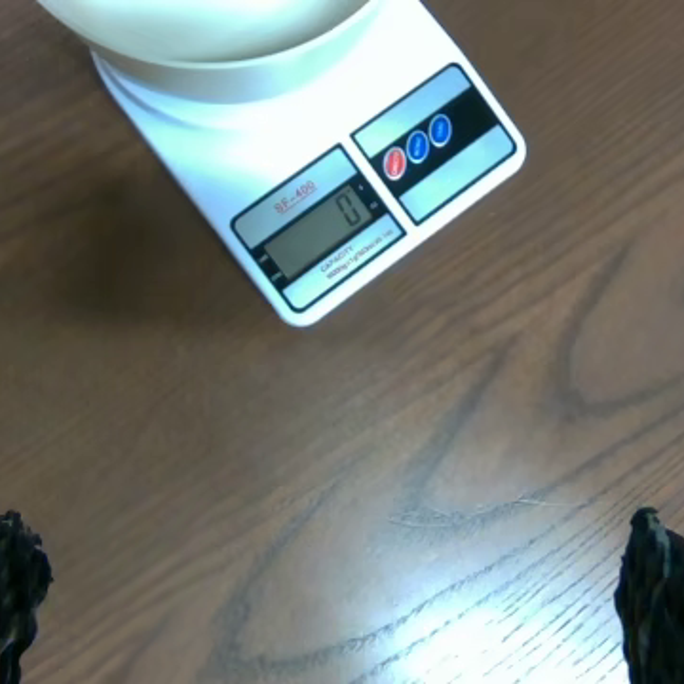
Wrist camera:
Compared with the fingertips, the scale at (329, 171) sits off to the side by 0.4 centimetres left.
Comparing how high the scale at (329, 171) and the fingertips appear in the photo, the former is higher.
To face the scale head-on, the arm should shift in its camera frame up.
